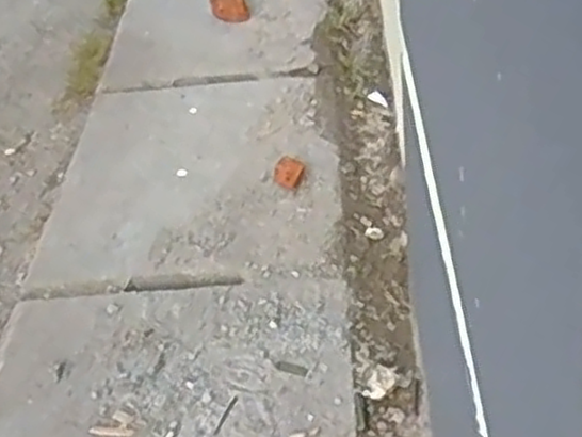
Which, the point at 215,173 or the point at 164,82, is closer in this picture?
the point at 215,173

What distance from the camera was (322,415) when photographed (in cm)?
102.3

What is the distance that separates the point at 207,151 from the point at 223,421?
58.2 cm

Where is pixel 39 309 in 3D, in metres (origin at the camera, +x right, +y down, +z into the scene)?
(-0.371, 0.134, 1.209)

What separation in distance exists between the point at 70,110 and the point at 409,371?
0.934 metres

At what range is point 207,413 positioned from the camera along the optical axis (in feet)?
3.402

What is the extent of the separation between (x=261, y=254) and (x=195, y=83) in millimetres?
534

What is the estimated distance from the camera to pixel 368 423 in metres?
1.008

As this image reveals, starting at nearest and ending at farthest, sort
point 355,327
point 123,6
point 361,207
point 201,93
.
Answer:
point 355,327
point 361,207
point 201,93
point 123,6

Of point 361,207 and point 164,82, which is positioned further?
point 164,82

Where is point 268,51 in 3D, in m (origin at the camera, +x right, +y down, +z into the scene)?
(-0.049, -0.356, 1.728)

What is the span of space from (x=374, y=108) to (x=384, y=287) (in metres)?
0.463

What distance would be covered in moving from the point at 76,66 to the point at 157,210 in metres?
0.594

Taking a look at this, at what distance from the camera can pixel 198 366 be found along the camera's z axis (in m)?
1.094

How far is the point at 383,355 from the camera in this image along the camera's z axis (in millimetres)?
1085

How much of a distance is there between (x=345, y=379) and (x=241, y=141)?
22.57 inches

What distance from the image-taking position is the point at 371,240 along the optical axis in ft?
4.136

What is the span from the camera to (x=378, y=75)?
161.5 centimetres

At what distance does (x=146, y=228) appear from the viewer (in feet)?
4.341

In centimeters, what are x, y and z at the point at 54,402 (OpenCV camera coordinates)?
(-30.7, 23.9, 106.9)

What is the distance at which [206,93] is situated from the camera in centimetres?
161.3

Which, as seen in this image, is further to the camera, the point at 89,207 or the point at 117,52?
the point at 117,52

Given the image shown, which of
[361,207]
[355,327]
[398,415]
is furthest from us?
[361,207]
